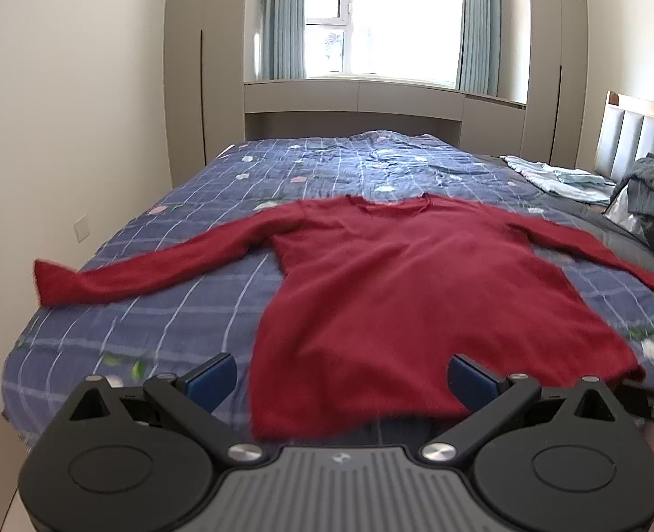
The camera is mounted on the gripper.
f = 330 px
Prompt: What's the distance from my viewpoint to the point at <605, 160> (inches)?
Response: 52.5

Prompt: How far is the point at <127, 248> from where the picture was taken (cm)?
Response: 48.7

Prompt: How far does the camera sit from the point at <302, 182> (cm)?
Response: 79.7

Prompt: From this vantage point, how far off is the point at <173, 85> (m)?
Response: 1.734

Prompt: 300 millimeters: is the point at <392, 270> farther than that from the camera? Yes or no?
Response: Yes

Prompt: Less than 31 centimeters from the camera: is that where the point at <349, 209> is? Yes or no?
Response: No

